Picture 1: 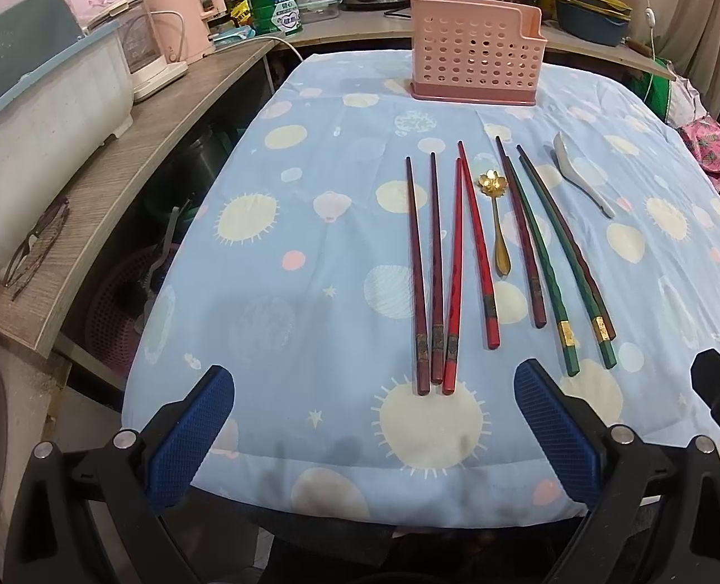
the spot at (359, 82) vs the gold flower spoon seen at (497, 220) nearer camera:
The gold flower spoon seen at (497, 220).
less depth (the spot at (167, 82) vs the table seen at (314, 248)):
The table seen at (314, 248).
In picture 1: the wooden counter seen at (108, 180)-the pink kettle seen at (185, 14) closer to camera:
The wooden counter.
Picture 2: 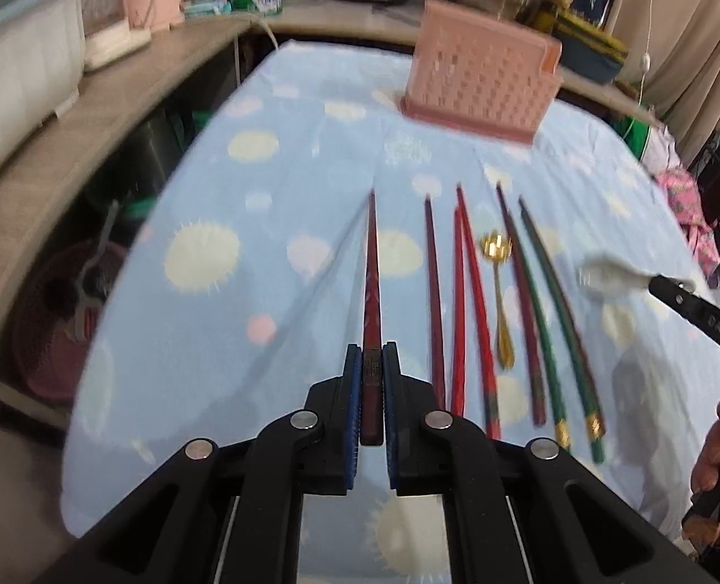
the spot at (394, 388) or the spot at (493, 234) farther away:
The spot at (493, 234).
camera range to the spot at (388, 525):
6.3 in.
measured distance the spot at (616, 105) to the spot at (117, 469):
42.4 in.
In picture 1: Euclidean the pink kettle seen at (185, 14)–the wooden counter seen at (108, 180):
19.8 in.
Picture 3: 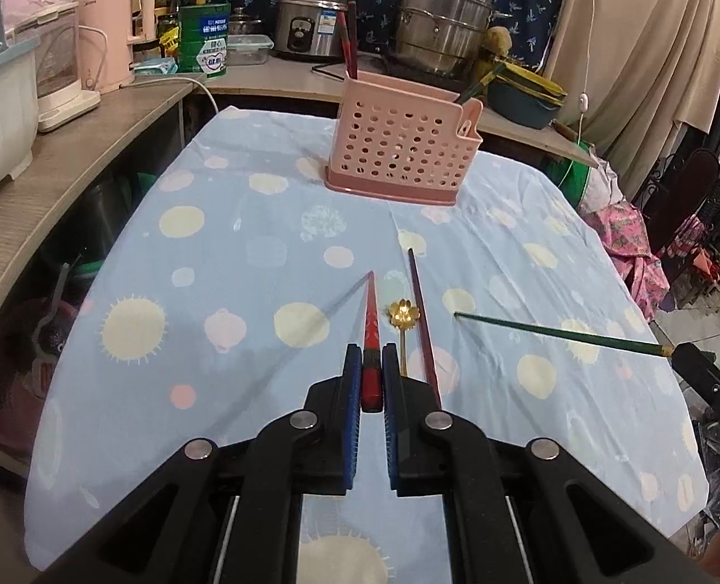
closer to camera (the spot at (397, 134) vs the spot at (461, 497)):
The spot at (461, 497).
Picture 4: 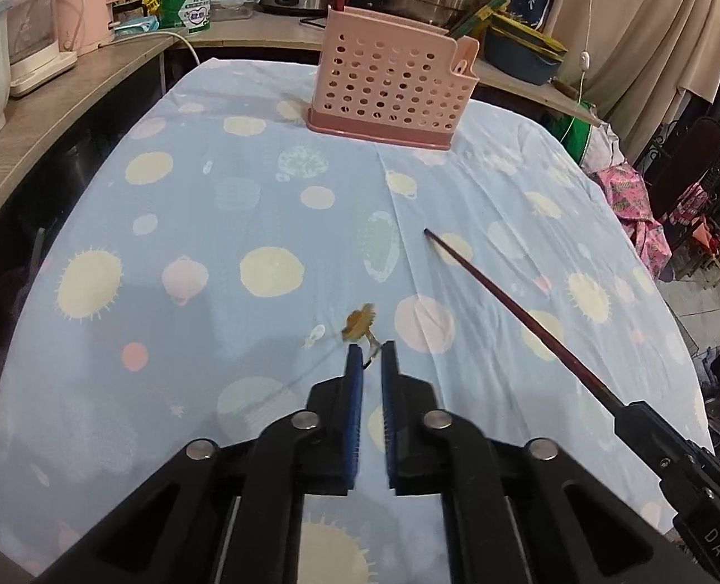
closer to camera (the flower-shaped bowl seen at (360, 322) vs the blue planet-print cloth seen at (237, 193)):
The flower-shaped bowl.
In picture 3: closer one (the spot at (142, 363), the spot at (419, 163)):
The spot at (142, 363).
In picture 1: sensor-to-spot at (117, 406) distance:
14.0 in.
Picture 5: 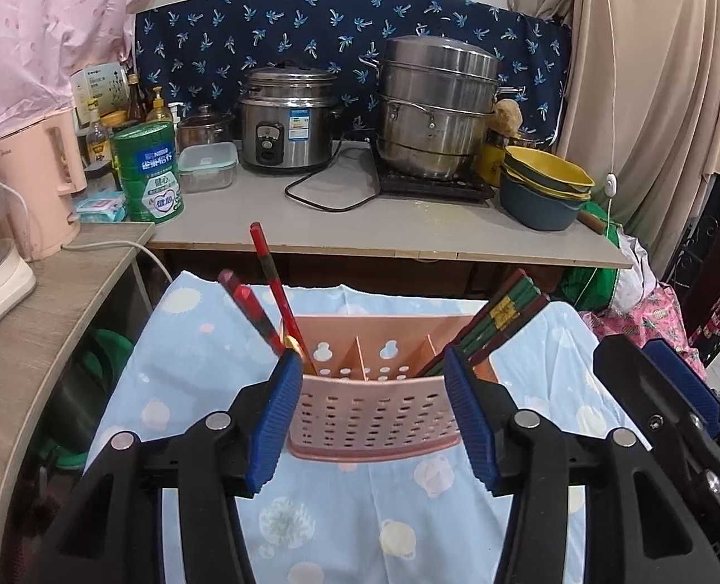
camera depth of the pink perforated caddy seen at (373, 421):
10.5 in.
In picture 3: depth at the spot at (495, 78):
29.9 in.
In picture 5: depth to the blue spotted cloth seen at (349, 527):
10.2 in.
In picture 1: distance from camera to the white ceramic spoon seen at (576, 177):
11.4 in.
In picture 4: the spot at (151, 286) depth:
8.3 in.
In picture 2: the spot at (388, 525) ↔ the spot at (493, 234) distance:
9.2 in.
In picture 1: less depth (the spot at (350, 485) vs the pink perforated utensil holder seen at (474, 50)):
The spot at (350, 485).
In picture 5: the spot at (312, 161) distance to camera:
31.7 in.
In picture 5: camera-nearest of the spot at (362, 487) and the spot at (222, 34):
The spot at (362, 487).
